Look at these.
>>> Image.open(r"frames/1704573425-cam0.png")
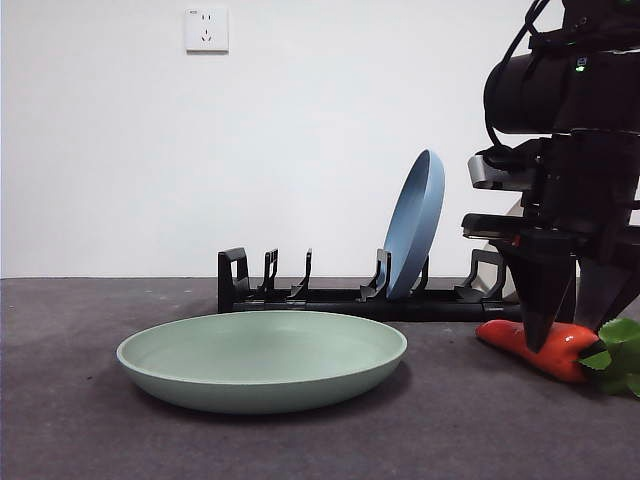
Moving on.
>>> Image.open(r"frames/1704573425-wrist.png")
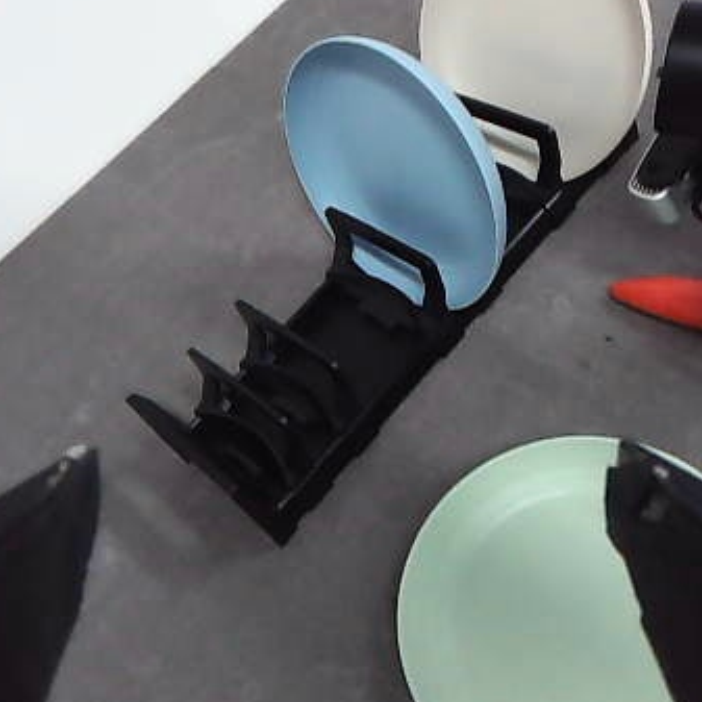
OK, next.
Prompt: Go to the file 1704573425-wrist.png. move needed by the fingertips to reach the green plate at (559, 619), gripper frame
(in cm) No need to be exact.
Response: I'd say 11 cm right, 29 cm down and 32 cm forward.

